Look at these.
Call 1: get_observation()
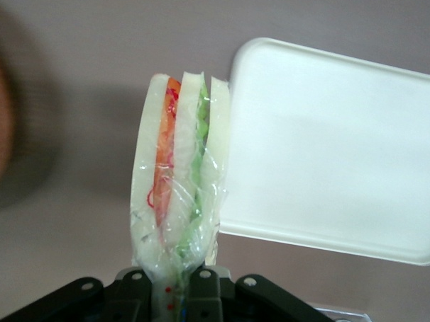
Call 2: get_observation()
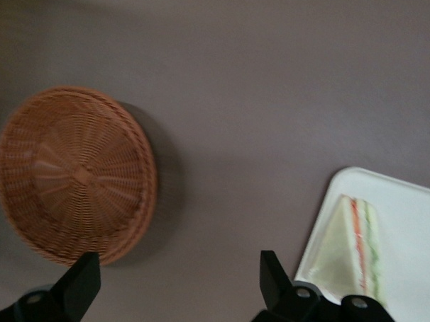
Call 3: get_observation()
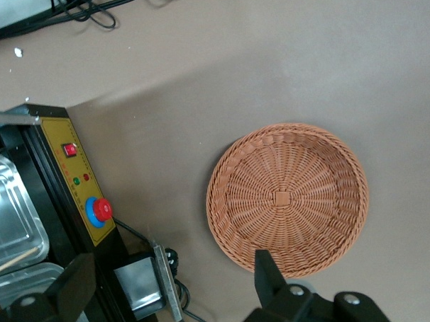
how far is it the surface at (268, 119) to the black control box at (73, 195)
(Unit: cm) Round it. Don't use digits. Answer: thirty-seven centimetres
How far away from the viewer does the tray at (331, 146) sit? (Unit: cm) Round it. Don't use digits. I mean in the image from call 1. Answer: thirty-six centimetres
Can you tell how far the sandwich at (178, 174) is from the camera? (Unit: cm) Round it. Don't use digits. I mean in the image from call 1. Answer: thirteen centimetres
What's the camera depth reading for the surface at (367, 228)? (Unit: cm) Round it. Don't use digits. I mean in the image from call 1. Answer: forty centimetres
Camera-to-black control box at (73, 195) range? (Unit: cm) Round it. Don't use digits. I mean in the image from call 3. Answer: forty-four centimetres
